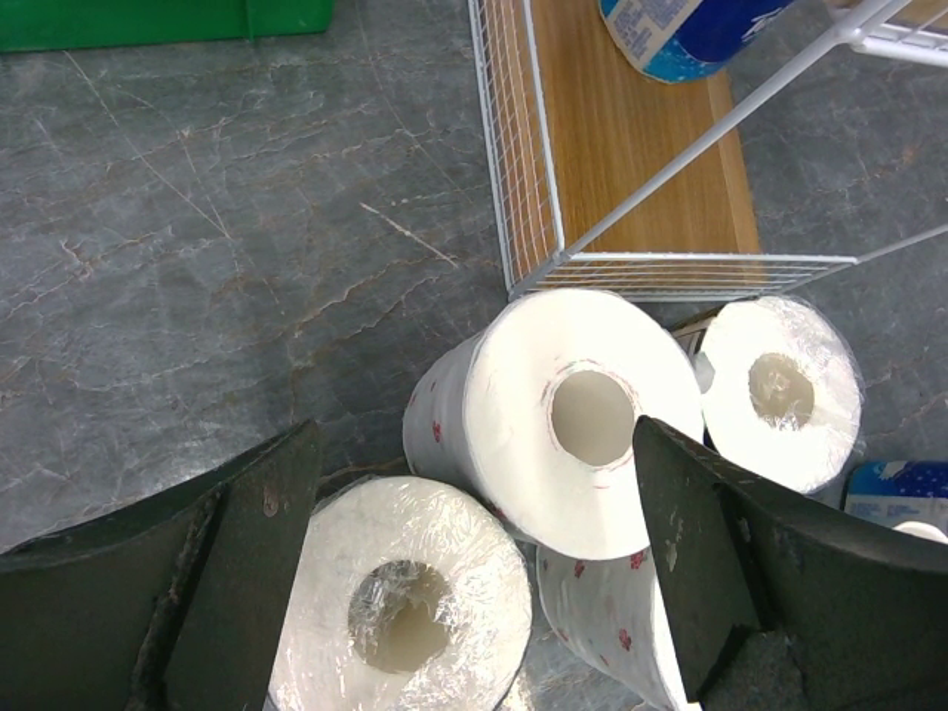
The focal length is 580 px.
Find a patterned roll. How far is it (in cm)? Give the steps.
Pixel: (571, 408)
Opposite edges: (505, 520), (614, 293)
Size in pixels = sqrt((614 - 505)**2 + (520 - 293)**2) = 252 px
True size ~ 10.4 cm
Distance = focal length * true size / size in pixels = 580 * 10.4 / 252 = 23.9 cm
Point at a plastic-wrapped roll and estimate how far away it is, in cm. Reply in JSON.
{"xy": [402, 600], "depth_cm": 20.6}
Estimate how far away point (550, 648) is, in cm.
32.8
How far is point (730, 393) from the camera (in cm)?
27.2
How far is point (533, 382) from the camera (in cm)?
22.7
